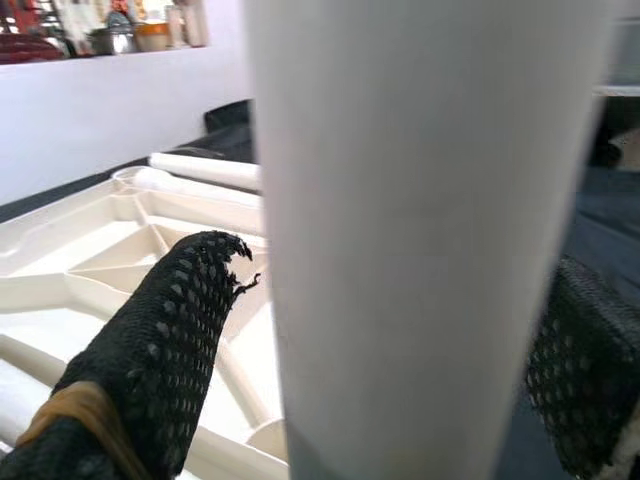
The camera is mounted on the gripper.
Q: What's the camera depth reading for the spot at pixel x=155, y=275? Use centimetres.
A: 7.6
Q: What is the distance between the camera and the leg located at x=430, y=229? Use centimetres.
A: 4.2
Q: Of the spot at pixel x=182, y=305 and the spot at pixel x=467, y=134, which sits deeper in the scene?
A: spot at pixel x=182, y=305
